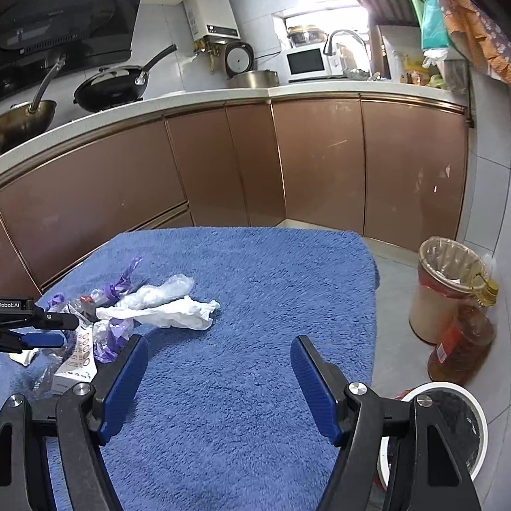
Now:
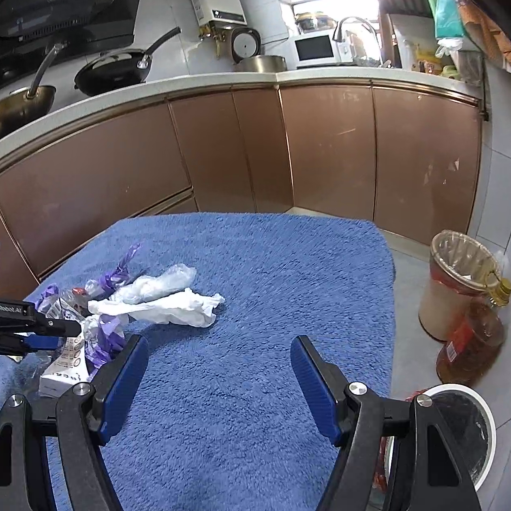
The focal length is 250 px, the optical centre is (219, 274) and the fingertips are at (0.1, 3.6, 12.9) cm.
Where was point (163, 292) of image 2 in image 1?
[164, 300]
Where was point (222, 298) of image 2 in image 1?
[218, 304]
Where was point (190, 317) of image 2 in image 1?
[190, 321]
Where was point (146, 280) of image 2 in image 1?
[149, 289]
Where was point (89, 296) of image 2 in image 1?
[95, 304]
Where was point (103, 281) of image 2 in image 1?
[108, 290]
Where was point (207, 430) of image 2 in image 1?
[206, 418]
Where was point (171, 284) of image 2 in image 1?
[171, 292]
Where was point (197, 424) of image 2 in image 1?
[197, 413]
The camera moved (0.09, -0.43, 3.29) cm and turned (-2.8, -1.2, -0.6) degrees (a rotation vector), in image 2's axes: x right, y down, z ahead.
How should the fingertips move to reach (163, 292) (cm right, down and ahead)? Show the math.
Match in image 1: (164, 300)
Lens distortion: small
Without the rotation = (164, 300) rotated by (2.8, 1.2, 0.6) degrees = (169, 287)
Disparity in x = 169 − 163 = 6 px, too small to triangulate
Depth ≈ 29.4 cm
Right of the camera = (x − centre x) × depth / focal length = (163 − 219) × 29.4 / 250 = -6.6 cm
Down from the camera = (y − centre y) × depth / focal length = (292 − 274) × 29.4 / 250 = 2.1 cm
From the fingertips = (right, down, depth) − fingertips = (-6.6, 2.1, 29.4) − (0.1, 3.6, 12.9) = (-6.7, -1.5, 16.5) cm
Between the fingers? no
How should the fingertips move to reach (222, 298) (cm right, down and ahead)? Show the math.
Match in image 1: (218, 304)
Lens distortion: small
Without the rotation = (218, 304) rotated by (2.8, 1.2, 0.6) degrees = (223, 292)
Disparity in y = 292 − 298 = -6 px, too small to triangulate
Depth ≈ 27.0 cm
Right of the camera = (x − centre x) × depth / focal length = (222 − 219) × 27.0 / 250 = 0.3 cm
Down from the camera = (y − centre y) × depth / focal length = (298 − 274) × 27.0 / 250 = 2.6 cm
From the fingertips = (right, down, depth) − fingertips = (0.3, 2.6, 27.0) − (0.1, 3.6, 12.9) = (0.2, -1.0, 14.1) cm
Between the fingers? no
